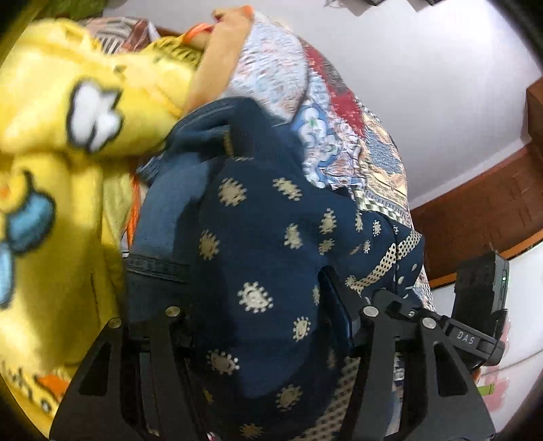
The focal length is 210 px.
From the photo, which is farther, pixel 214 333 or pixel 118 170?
pixel 118 170

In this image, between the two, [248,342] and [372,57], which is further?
[372,57]

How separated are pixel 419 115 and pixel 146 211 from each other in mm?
1623

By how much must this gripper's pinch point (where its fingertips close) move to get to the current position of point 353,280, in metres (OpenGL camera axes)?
(0.057, -0.008, -0.004)

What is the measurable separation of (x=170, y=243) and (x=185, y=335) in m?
0.07

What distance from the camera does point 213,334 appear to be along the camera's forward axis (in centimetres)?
7.0

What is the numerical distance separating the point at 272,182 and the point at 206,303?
0.06 meters

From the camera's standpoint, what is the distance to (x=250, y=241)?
82mm

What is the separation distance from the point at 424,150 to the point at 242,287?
1.89 m

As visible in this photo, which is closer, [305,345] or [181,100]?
[305,345]

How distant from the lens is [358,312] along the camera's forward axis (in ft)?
0.24

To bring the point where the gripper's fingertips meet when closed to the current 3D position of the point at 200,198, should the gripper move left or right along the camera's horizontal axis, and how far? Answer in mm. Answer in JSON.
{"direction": "left", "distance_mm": 51}

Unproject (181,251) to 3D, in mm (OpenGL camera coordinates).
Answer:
(-60, -21, -126)

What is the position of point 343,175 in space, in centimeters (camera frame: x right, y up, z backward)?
(12.9, 7.8, -35.8)

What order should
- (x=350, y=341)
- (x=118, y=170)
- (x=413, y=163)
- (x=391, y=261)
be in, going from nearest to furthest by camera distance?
(x=350, y=341), (x=118, y=170), (x=391, y=261), (x=413, y=163)

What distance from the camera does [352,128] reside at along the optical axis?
1.305 ft

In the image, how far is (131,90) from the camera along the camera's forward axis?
0.375ft

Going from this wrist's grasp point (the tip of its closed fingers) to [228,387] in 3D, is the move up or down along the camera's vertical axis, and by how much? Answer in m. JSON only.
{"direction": "down", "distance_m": 0.033}

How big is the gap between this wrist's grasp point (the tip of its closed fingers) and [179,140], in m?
0.12

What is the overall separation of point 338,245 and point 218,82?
182 mm

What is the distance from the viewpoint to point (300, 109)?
0.805 feet

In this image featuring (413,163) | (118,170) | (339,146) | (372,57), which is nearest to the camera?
(118,170)

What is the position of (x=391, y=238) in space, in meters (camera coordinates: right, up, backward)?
(0.099, -0.016, -0.154)

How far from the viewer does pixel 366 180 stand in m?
0.38

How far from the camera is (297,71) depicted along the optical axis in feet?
0.76

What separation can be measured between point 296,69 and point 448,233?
2.16 metres

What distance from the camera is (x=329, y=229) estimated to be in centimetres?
9.7
